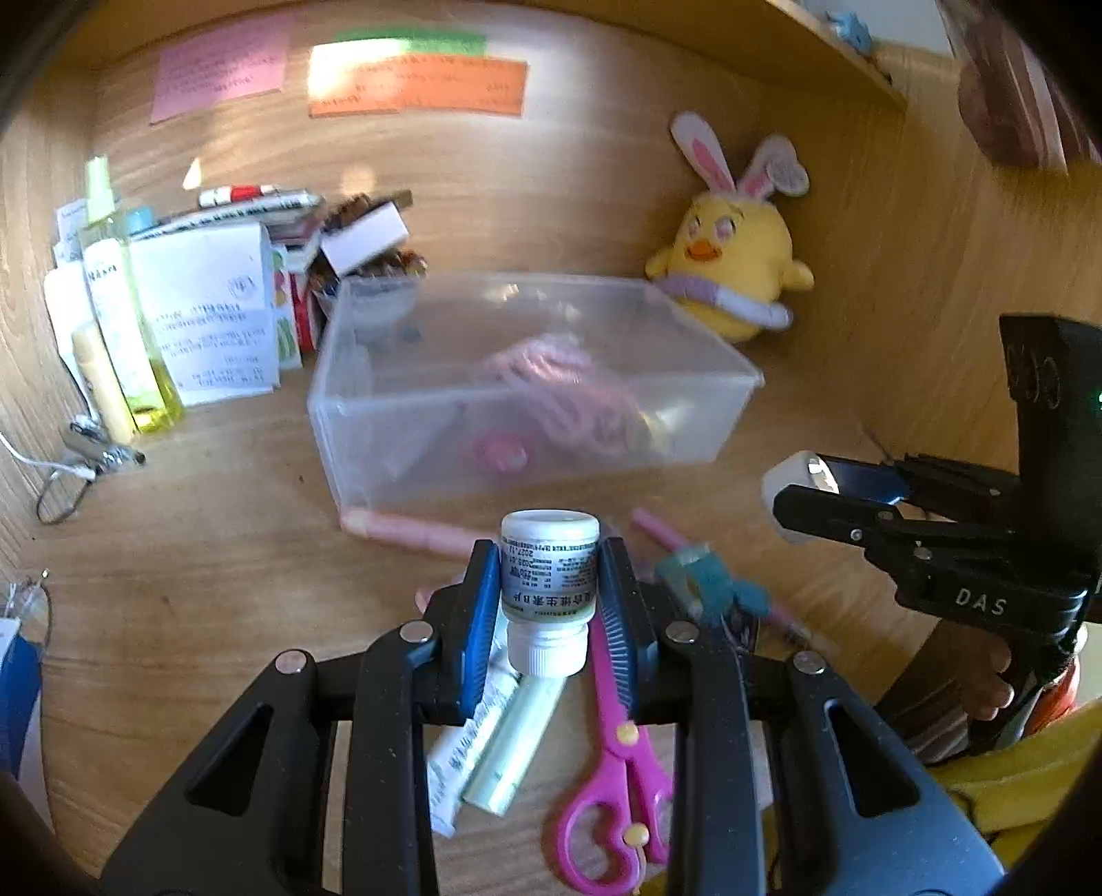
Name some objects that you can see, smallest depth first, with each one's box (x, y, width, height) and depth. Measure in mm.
- light green tube: [462, 677, 104, 139]; 117 mm
- pink cable: [341, 508, 154, 52]; 197 mm
- pink cable: [632, 507, 57, 46]; 228 mm
- clear plastic box: [308, 273, 456, 236]; 308 mm
- yellow plush toy: [646, 112, 167, 230]; 377 mm

